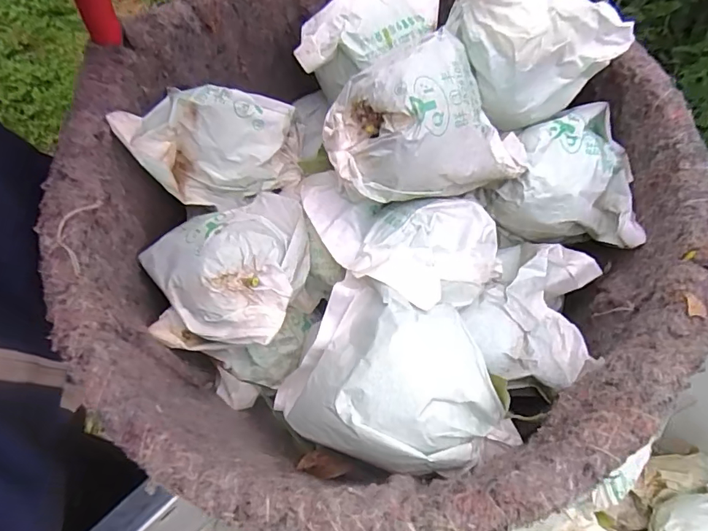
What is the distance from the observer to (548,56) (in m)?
0.290

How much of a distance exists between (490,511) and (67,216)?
250mm

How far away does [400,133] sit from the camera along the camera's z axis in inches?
10.49

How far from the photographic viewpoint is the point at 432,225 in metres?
0.289

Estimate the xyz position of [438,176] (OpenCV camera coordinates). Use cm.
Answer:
(5.1, -5.3, 28.1)

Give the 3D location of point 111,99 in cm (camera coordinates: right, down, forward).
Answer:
(-14.9, -10.2, 28.9)

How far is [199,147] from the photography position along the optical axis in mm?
324

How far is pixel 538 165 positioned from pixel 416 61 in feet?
0.349

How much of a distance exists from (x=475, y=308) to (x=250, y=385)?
0.547 ft

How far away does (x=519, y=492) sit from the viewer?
0.642ft

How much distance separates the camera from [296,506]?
0.636 feet

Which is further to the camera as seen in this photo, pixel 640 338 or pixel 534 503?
pixel 640 338

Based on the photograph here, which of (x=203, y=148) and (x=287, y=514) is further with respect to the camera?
(x=203, y=148)

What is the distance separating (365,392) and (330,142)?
0.156 meters

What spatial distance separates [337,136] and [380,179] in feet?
0.127

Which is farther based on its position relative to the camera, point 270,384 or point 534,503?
point 270,384

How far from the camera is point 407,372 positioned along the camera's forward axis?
9.16 inches

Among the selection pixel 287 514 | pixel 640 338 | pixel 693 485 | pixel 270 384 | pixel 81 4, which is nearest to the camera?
pixel 287 514

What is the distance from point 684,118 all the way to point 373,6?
0.215 metres

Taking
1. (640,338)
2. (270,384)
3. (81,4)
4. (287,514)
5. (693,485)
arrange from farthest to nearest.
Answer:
(693,485)
(270,384)
(81,4)
(640,338)
(287,514)

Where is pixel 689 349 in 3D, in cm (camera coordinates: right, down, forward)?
(15.6, 3.9, 21.8)

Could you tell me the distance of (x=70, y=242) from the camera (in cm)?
24.5

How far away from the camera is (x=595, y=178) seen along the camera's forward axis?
31.1 cm
